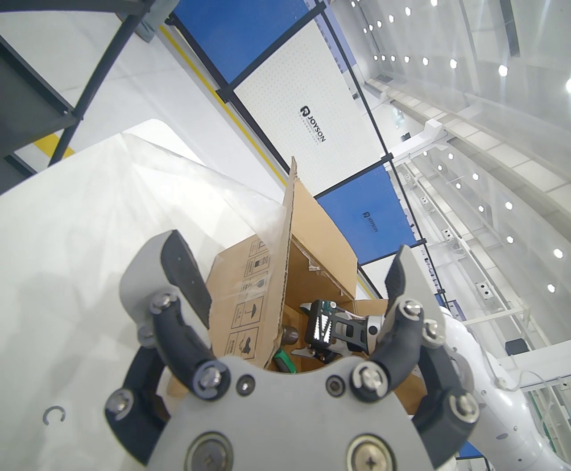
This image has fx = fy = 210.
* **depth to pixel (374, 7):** 4.519 m
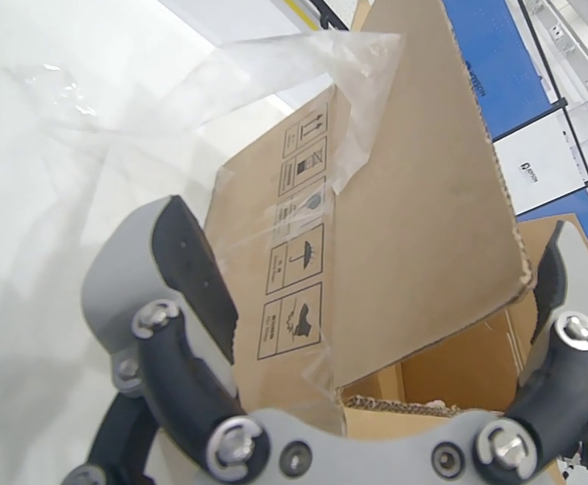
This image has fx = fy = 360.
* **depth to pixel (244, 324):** 0.240 m
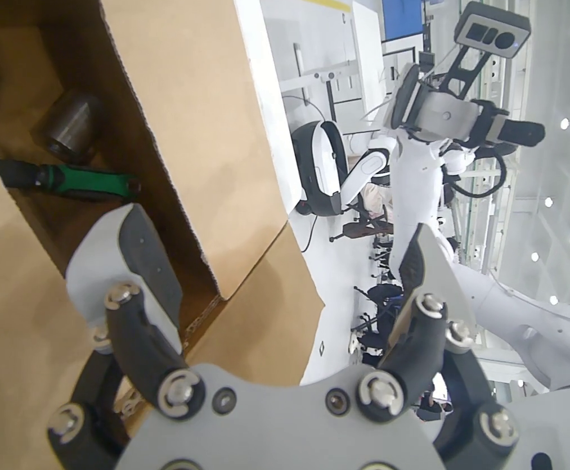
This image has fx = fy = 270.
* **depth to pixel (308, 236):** 2.437 m
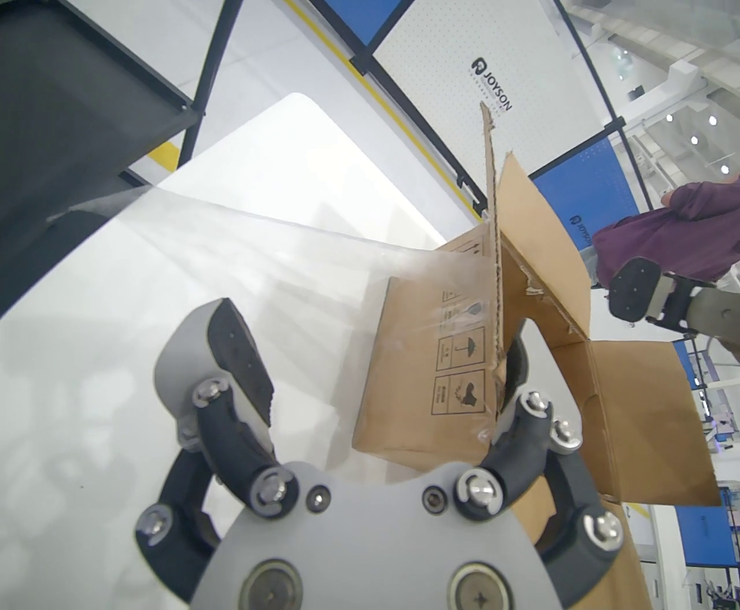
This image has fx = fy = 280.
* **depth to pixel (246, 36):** 1.267 m
